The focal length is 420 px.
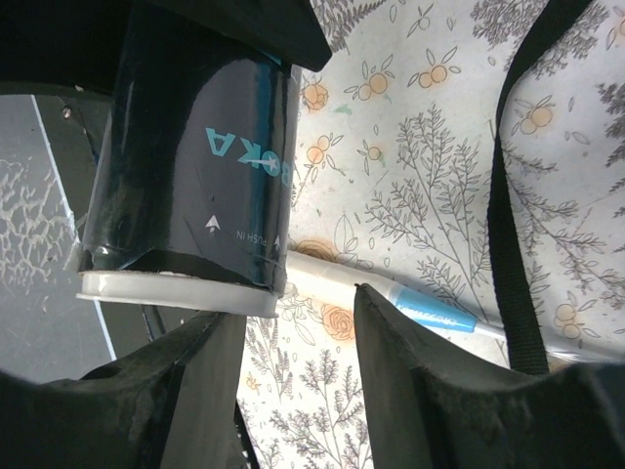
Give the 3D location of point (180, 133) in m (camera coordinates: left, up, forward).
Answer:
(0.039, 0.030, 0.123)

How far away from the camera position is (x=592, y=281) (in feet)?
0.725

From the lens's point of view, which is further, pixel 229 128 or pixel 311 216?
pixel 311 216

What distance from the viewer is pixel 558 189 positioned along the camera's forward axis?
8.85 inches

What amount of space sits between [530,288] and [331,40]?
195 millimetres

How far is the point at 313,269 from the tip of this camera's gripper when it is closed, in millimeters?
125

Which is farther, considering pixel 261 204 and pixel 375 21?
pixel 375 21

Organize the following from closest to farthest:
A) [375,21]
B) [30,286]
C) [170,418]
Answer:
[170,418], [375,21], [30,286]

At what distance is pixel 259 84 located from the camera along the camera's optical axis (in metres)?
0.135

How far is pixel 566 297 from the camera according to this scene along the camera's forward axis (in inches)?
8.93

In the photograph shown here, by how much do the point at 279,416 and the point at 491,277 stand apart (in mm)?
189

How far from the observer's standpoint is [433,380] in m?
0.066

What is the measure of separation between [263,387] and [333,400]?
2.37 inches

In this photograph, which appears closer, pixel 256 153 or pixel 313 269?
pixel 256 153

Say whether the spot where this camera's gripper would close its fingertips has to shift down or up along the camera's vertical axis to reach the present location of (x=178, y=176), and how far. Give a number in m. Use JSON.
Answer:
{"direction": "up", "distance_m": 0.037}

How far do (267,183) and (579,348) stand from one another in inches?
7.76

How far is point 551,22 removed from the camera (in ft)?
0.717

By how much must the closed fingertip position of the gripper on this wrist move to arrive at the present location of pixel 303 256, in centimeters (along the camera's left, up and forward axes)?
(0.2, 0.5, 13.5)

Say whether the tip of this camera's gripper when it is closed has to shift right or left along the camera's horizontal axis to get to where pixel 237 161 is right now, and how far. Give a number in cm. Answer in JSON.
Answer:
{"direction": "left", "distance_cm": 1.8}

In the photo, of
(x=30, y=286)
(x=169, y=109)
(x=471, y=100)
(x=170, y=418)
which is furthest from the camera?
(x=30, y=286)

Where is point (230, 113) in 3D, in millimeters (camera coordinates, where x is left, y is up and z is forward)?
(25, 37, 128)

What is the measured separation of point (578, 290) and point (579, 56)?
0.394 feet

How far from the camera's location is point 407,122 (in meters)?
0.259

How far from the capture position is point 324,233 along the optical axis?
0.953ft

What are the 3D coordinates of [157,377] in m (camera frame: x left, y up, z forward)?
(0.025, -0.023, 0.068)

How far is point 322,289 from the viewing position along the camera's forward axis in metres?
0.269

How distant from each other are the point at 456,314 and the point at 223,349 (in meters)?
0.174
